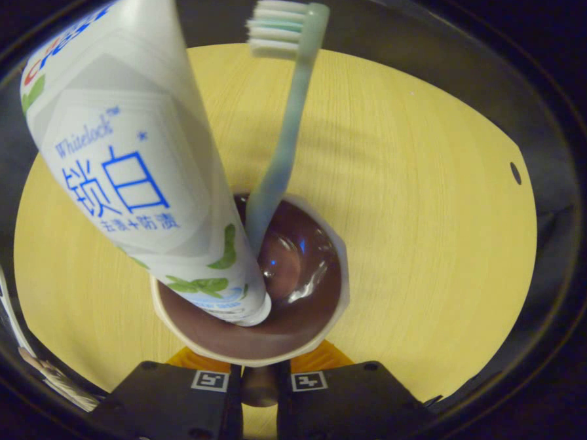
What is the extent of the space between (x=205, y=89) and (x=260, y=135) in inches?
4.17

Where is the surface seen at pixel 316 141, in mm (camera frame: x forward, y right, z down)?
(178, 23, -81)

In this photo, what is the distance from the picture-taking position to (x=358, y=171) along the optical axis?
0.18 meters

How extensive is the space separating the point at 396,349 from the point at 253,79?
0.37 meters

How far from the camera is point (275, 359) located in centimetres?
6.7

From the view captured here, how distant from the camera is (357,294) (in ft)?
0.54

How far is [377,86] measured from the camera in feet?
0.68

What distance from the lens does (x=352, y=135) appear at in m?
0.18

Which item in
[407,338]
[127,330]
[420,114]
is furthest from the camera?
[420,114]

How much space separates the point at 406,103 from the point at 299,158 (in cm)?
19.4

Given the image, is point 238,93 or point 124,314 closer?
point 124,314

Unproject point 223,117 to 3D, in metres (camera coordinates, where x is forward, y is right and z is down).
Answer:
(0.173, -0.064, -0.115)

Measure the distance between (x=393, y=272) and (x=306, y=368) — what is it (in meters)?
0.14

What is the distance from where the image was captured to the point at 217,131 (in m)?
0.17

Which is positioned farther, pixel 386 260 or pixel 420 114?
pixel 420 114

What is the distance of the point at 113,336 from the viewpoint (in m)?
0.12

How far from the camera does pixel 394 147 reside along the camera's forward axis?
0.19 m

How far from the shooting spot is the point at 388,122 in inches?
7.77

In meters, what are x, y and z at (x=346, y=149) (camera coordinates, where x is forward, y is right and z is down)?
(0.181, 0.051, -0.074)

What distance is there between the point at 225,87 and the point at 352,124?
0.14 m

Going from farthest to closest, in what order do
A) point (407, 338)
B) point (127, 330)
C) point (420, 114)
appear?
point (420, 114) → point (407, 338) → point (127, 330)

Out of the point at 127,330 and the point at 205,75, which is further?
the point at 205,75

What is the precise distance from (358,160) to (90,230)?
11.18 inches
